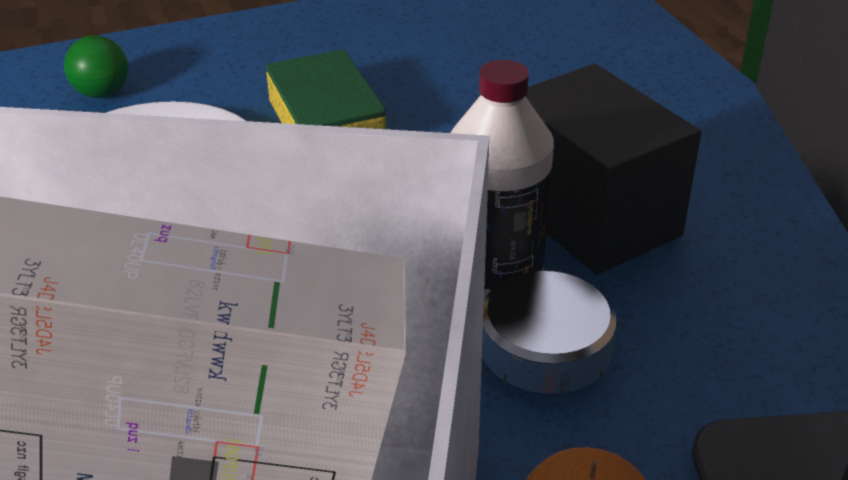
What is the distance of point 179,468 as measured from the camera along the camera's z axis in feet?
1.48

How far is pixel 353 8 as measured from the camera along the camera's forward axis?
1095 millimetres

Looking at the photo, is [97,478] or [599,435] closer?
[97,478]

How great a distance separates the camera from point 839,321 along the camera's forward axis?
73.1 centimetres

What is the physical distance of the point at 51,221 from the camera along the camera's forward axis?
432mm

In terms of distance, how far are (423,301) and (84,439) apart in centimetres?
19.4

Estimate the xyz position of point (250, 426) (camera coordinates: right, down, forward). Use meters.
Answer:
(-0.069, 0.074, 0.438)

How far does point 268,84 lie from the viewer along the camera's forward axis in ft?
3.09

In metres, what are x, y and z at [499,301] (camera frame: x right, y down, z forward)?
(0.048, 0.039, 0.697)

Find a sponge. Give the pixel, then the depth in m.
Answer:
[323, 92], 0.898 m

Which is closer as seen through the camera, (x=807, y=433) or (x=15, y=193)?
(x=15, y=193)

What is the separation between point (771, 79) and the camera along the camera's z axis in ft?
2.28

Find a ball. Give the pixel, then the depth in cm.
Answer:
[96, 66], 92.7 cm

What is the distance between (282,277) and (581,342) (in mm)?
281

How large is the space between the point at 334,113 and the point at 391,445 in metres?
0.32

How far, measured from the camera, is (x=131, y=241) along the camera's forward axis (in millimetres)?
432

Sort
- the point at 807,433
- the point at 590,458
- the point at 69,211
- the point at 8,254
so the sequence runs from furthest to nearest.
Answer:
1. the point at 807,433
2. the point at 590,458
3. the point at 69,211
4. the point at 8,254

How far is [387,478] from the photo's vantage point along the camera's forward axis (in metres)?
0.63

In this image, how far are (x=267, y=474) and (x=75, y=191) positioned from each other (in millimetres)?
191
